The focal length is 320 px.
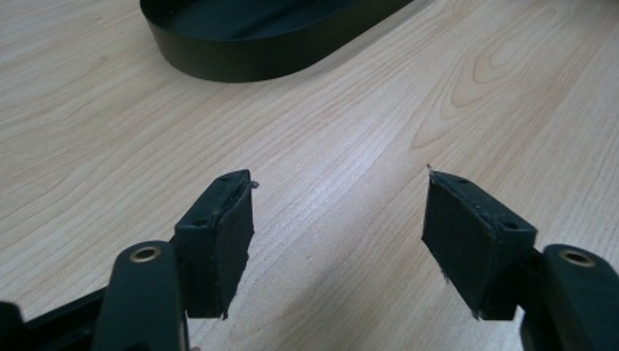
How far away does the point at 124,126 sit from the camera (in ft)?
0.631

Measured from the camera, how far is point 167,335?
48mm

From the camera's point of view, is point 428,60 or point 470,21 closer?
point 428,60

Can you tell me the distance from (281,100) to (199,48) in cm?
6.0

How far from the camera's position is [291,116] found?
7.61 inches

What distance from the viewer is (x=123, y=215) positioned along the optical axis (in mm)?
155

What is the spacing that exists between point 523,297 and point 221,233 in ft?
0.227

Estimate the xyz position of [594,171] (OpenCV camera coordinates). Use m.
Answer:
(0.147, -0.002, 0.162)

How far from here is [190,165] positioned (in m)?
0.173

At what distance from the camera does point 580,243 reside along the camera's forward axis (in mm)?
139

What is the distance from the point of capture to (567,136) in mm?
176

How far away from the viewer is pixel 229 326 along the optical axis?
124mm

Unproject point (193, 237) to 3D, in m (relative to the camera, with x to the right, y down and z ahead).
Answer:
(-0.025, 0.013, 0.068)

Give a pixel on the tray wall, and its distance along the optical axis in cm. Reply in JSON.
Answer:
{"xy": [241, 62], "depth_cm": 20.2}

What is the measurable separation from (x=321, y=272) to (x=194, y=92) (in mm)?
146

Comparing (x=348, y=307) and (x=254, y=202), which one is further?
(x=254, y=202)

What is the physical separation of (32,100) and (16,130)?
0.029 metres

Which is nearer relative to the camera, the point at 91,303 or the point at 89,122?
the point at 91,303
